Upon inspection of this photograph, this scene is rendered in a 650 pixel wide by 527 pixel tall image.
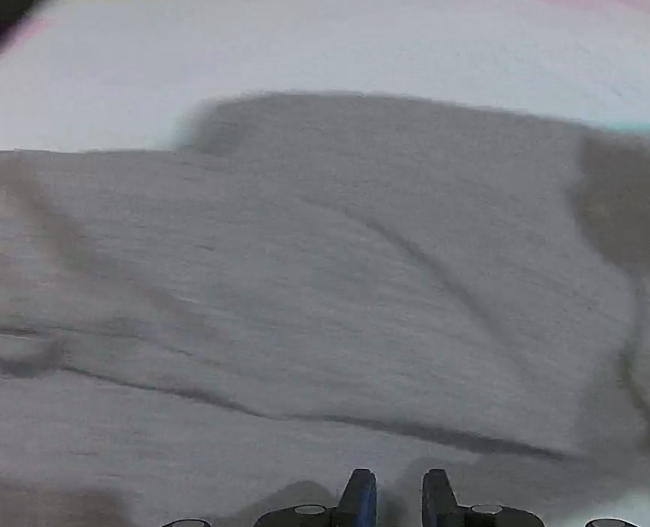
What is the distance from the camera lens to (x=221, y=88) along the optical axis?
0.29 meters

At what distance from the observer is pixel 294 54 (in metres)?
0.31

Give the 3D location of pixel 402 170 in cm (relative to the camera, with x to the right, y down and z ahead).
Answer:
(3.3, -4.2, 24.5)

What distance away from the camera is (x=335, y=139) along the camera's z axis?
25.9 centimetres

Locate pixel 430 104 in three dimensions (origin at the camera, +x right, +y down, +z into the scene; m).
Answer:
(0.051, -0.083, 0.276)

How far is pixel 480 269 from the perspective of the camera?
0.21 metres

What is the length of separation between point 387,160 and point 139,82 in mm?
155

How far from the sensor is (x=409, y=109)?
0.27 metres

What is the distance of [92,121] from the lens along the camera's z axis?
28.1 cm

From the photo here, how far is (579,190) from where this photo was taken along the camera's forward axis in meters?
0.24

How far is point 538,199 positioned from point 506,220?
0.076 ft

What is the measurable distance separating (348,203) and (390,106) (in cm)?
7.3

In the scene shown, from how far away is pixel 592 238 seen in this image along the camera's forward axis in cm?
22.5

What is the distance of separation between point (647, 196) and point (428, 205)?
11.5cm
